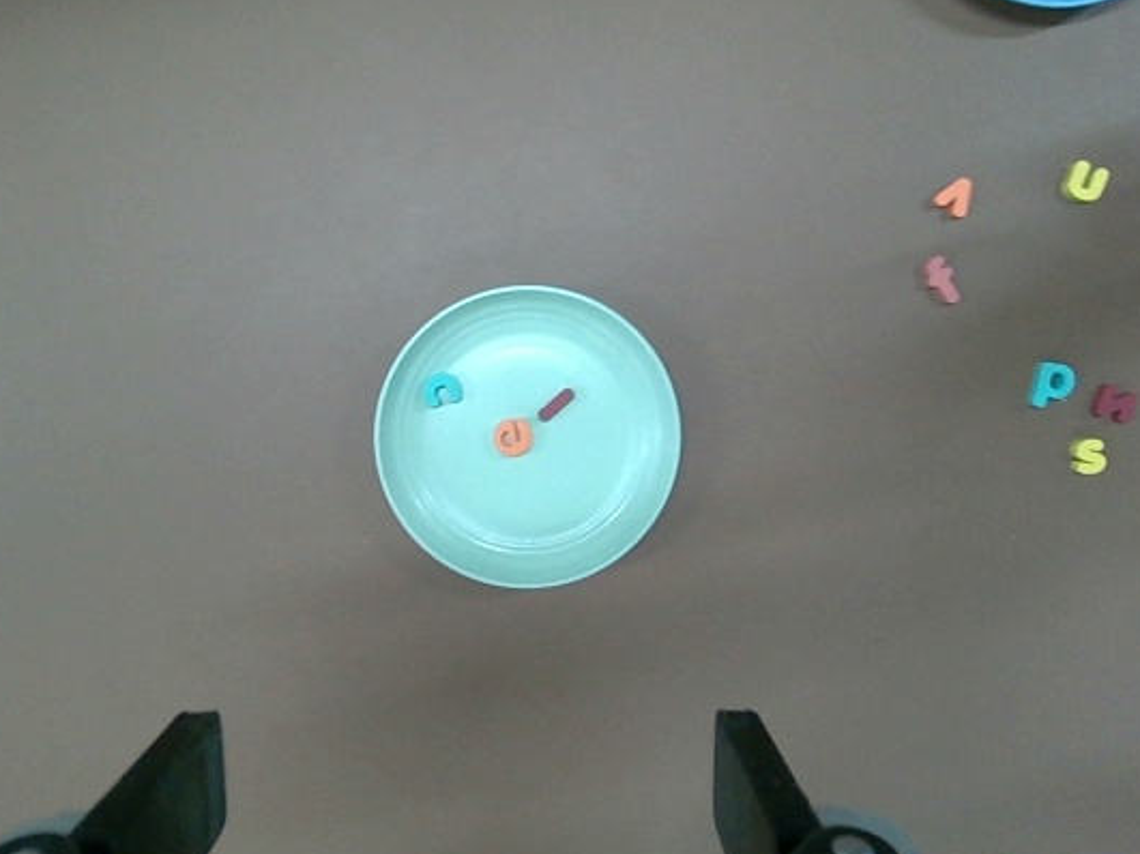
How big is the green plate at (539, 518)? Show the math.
Real size ≈ 19.7 cm
Edge pixels: (374, 436), (679, 436)
Apparent size = 679 − 374 = 305 px
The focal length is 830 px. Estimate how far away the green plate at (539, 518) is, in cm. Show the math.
Depth = focal length × real size ÷ apparent size = 830 × 19.7 ÷ 305 = 53.6 cm
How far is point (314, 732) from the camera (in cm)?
57.6
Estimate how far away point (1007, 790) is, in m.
0.59
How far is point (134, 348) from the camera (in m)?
0.55
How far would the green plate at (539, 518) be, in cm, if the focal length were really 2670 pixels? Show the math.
Depth = focal length × real size ÷ apparent size = 2670 × 19.7 ÷ 305 = 172.5 cm
